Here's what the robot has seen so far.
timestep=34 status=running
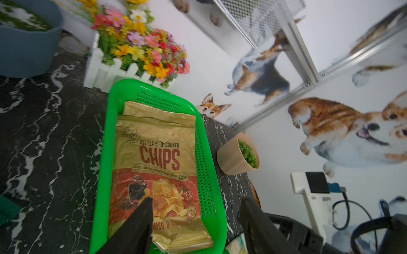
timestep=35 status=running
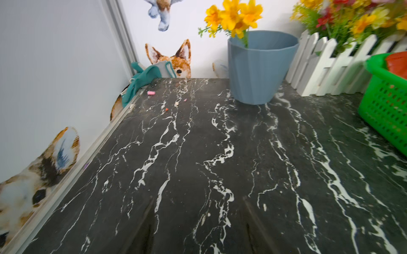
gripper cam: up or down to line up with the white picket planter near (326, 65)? In the camera picture, the jaws need to travel toward the white picket planter near (326, 65) by going up.
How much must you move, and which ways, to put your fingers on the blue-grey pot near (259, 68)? The arm brings its fingertips to the blue-grey pot near (259, 68) by translating the gripper 11.4 centimetres right, 5.5 centimetres up and 22.0 centimetres forward.
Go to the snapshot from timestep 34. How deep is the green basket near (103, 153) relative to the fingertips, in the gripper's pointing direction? In the gripper's forward direction, the gap from the tips to the green basket near (103, 153) measures 12.7 centimetres.
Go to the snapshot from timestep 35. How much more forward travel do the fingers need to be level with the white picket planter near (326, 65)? Moving straight along its axis, the tool tip reaches the level of the white picket planter near (326, 65) after 26.3 centimetres.
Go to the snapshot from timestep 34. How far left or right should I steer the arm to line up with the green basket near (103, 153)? Relative to the jaws, the side-to-side position of the green basket near (103, 153) is 15.8 centimetres left.
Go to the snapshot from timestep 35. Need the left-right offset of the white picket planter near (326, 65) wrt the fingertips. Lining my fingers up with the white picket planter near (326, 65) takes a sideways move of 27.3 centimetres right.
